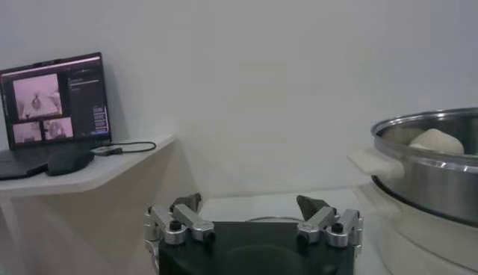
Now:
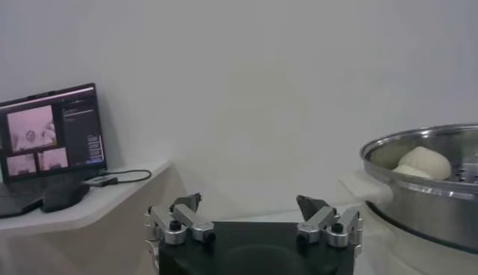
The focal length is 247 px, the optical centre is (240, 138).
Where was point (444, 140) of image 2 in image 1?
[459, 125]
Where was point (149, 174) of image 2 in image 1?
[153, 146]
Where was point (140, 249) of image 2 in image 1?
[142, 221]
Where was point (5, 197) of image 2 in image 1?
[11, 161]
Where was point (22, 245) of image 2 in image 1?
[29, 212]
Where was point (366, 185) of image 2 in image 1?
[375, 161]
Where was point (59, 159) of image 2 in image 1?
[64, 129]
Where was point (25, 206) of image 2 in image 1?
[30, 169]
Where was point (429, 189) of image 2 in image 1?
[443, 164]
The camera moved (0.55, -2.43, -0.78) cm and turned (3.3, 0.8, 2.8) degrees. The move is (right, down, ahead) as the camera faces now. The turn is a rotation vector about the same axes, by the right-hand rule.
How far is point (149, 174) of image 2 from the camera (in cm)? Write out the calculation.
In image 1: (153, 146)
Lens distortion: small
With the camera's turn undone = (153, 146) rotated by (-3.3, -0.8, -2.8) degrees = (150, 165)
Disparity in y = 165 − 174 = -9 px, too small to triangulate
Depth ≈ 57.0 cm
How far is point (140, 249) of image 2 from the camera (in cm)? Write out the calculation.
In image 1: (142, 221)
Lens distortion: small
With the camera's turn undone = (142, 221) rotated by (-3.3, -0.8, -2.8) degrees = (140, 243)
Disparity in y = 243 − 249 = -6 px, too small to triangulate
Depth ≈ 79.7 cm
